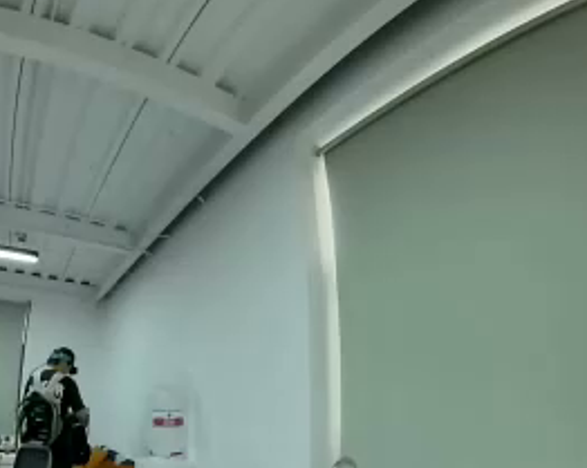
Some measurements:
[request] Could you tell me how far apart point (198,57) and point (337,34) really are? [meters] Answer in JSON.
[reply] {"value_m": 0.73}
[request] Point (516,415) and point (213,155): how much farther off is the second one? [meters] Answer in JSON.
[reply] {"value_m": 1.34}
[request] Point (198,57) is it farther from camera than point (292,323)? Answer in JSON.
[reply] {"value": true}
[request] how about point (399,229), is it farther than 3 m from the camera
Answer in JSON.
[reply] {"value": false}
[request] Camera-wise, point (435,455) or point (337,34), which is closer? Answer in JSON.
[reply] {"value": "point (435,455)"}
